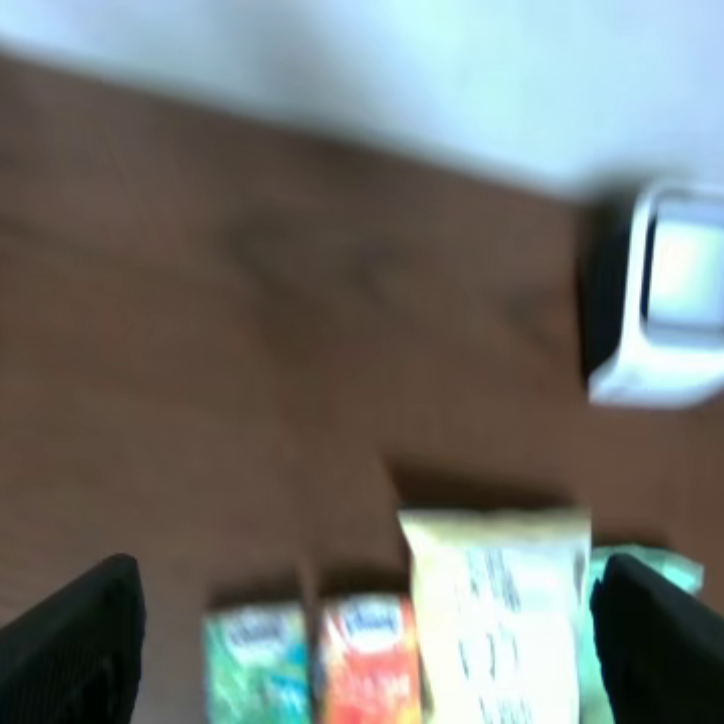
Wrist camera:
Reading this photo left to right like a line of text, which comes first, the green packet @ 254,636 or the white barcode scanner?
the green packet
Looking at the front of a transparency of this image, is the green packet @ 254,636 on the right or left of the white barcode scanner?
left
